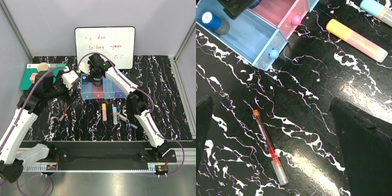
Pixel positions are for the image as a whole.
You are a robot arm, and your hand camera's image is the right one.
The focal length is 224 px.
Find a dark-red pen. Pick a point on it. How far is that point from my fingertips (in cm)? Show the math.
Where the fingertips would meet: at (271, 101), depth: about 14.9 cm
Dark-red pen: at (268, 147), depth: about 40.8 cm
Ahead = object depth - fingertip depth = 40.8 - 14.9 = 25.9 cm
Right of the fingertips: about -0.9 cm
Down from the fingertips: about 11.7 cm
Straight-line distance = sqrt(ahead^2 + right^2 + down^2) = sqrt(25.9^2 + (-0.9)^2 + 11.7^2) = 28.4 cm
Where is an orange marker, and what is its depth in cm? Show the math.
Position in the image: (356, 40)
Edges: (328, 23), (384, 58)
Apparent span = sqrt((384 - 328)^2 + (58 - 23)^2) = 66 px
True span: about 11.7 cm
Distance from the camera = focal length * true span / apparent span = 224 * 11.7 / 66 = 39.7 cm
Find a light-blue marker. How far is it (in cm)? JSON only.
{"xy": [391, 19], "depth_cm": 39.2}
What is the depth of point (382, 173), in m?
0.082
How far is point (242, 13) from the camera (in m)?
0.470
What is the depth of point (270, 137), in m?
0.418
